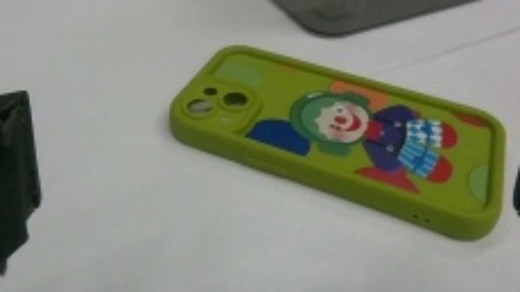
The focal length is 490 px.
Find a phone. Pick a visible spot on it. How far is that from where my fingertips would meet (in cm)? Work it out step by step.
Where the fingertips would meet: at (272, 128), depth: about 11.4 cm
Phone: at (394, 148), depth: about 22.2 cm
Ahead = object depth - fingertip depth = 22.2 - 11.4 = 10.8 cm
Right of the fingertips: about 6.4 cm
Down from the fingertips: about 1.6 cm
Straight-line distance = sqrt(ahead^2 + right^2 + down^2) = sqrt(10.8^2 + 6.4^2 + 1.6^2) = 12.7 cm
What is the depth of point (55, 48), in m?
0.300
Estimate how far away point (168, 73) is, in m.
0.281
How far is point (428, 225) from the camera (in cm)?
20.0
